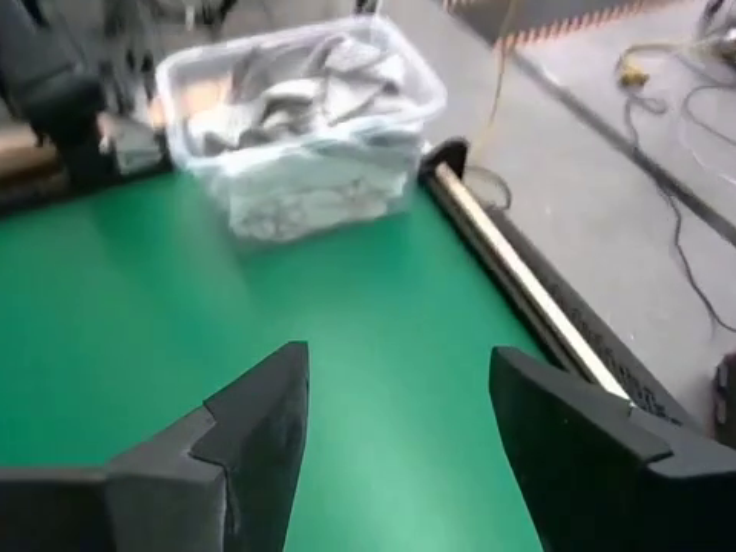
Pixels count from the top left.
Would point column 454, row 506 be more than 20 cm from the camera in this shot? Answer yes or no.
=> yes
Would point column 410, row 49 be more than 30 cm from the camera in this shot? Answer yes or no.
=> yes
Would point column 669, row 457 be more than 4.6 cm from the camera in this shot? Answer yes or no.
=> yes
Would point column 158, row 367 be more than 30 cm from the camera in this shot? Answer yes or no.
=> yes
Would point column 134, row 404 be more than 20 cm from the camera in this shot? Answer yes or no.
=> yes
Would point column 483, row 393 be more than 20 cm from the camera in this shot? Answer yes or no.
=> yes
